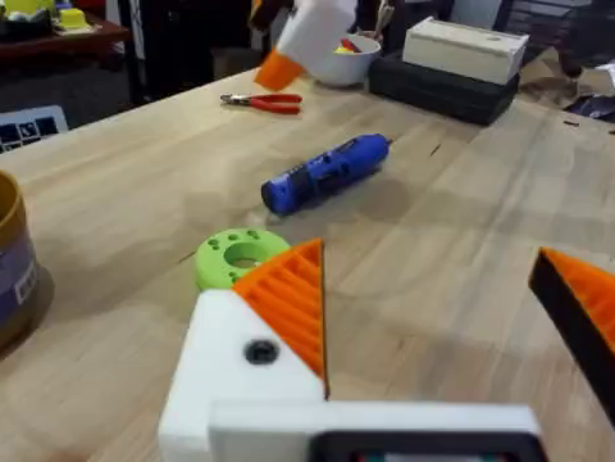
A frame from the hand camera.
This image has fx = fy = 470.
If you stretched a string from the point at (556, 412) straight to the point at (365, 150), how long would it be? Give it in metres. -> 0.349 metres
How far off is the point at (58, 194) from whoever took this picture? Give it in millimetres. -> 518 millimetres
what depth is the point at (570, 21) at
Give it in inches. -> 48.3 inches
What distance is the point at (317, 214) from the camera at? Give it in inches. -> 20.4 inches
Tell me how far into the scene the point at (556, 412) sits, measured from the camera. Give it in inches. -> 13.0 inches
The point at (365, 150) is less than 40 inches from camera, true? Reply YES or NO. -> YES
